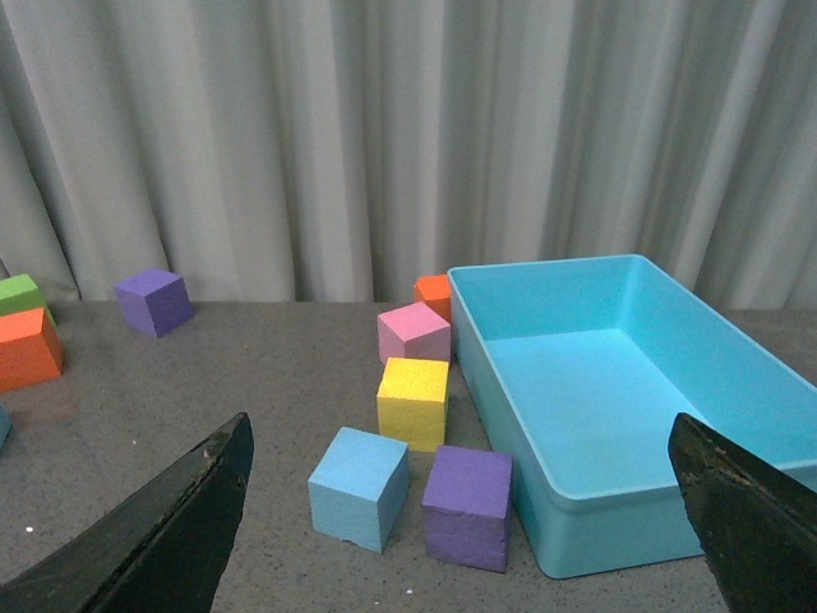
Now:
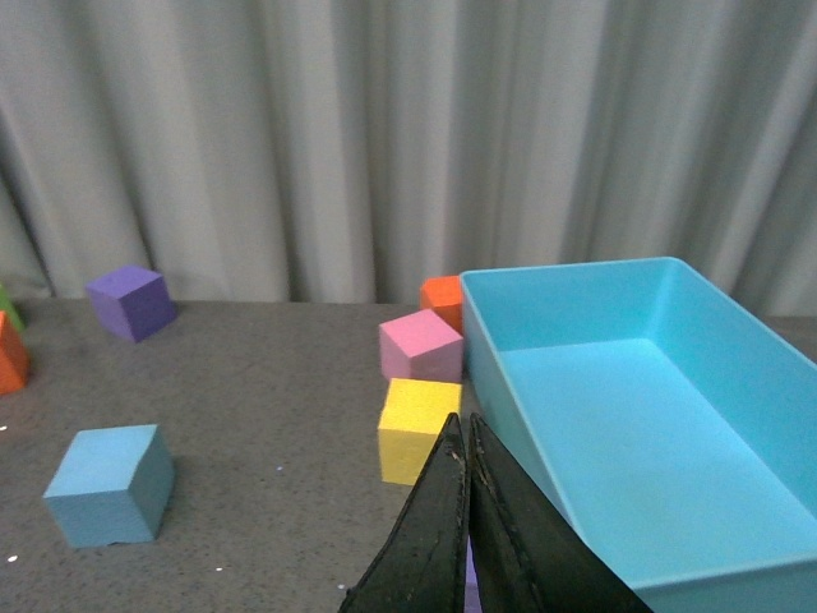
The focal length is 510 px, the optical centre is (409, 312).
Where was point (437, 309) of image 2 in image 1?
[428, 302]
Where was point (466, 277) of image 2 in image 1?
[453, 273]
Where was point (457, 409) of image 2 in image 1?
[445, 381]
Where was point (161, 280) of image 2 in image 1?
[181, 281]
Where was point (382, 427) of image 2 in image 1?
[380, 395]
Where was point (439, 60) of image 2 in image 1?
[428, 84]
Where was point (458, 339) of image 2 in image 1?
[447, 326]
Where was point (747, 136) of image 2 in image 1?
[700, 147]
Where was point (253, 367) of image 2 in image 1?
[264, 356]
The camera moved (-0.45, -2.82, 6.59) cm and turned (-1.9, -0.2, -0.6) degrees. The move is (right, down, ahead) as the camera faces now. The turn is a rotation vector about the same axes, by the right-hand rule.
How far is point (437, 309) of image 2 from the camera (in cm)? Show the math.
Match in image 1: (428, 302)
Lens distortion: small
Without the rotation = (428, 302) rotated by (1.9, 0.2, 0.6) degrees = (430, 285)
Disparity in y = 285 - 309 = -24 px
Pixels from centre = 285 - 312 = -27 px
Depth = (focal length * move down - pixels from centre * move ahead) / disparity = (510 * (-2.82) - (-27) * 6.59) / (-24) = (-1438.2 - (-177.93)) / (-24) = -1260.27 / (-24) = 52.5 cm
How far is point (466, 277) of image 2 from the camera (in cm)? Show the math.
Match in image 1: (453, 273)
Lens distortion: small
Without the rotation = (453, 273) rotated by (1.9, 0.2, 0.6) degrees = (455, 256)
Disparity in y = 256 - 277 = -21 px
Pixels from centre = 256 - 312 = -56 px
Depth = (focal length * move down - pixels from centre * move ahead) / disparity = (510 * (-2.82) - (-56) * 6.59) / (-21) = (-1438.2 - (-369.04)) / (-21) = -1069.16 / (-21) = 50.9 cm
